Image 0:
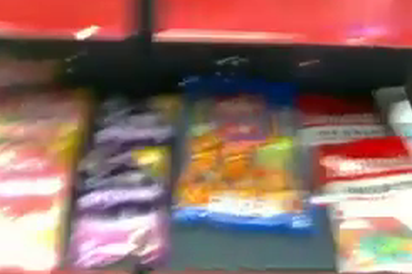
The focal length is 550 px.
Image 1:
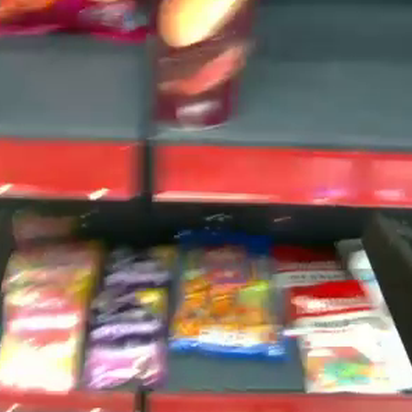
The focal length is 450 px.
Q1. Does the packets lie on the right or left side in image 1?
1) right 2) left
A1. 2) left

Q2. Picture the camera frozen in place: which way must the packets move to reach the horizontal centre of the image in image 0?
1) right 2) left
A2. 1) right

